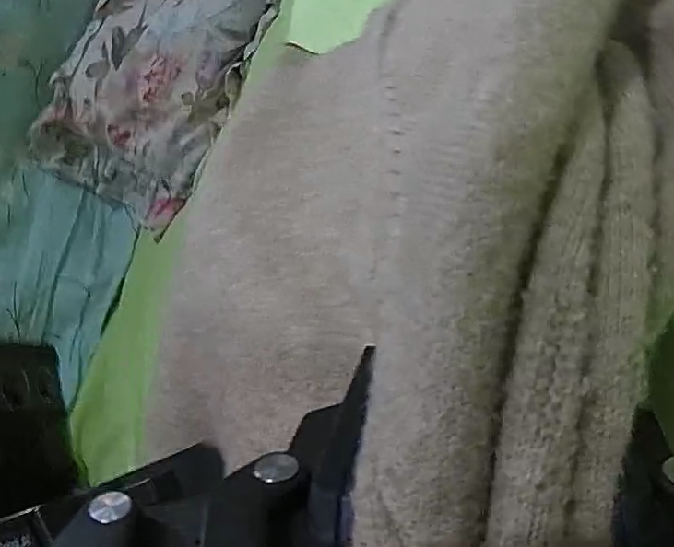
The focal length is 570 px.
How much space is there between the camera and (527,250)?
0.083 m

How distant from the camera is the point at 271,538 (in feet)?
0.239

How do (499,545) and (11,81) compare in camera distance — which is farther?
(11,81)

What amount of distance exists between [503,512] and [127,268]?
0.622 m

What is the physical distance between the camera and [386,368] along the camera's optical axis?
95mm

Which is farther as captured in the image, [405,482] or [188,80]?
[188,80]

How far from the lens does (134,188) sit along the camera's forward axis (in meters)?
0.625

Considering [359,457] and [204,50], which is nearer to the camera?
[359,457]

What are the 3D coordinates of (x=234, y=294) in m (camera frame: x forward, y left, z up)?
(0.188, 0.035, -0.007)

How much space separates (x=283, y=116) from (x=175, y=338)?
0.097 m

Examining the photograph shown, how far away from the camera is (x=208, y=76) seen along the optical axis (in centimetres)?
53.5

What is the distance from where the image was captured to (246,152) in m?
0.227

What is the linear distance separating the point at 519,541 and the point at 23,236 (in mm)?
643

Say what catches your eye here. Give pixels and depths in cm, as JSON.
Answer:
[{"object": "floral pillow", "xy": [179, 26], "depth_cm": 51.8}]

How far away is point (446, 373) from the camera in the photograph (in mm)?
85

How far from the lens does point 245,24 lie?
51.8cm

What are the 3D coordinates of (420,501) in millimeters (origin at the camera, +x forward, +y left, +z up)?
(79, -11, -34)

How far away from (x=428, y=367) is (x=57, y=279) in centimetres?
61.3
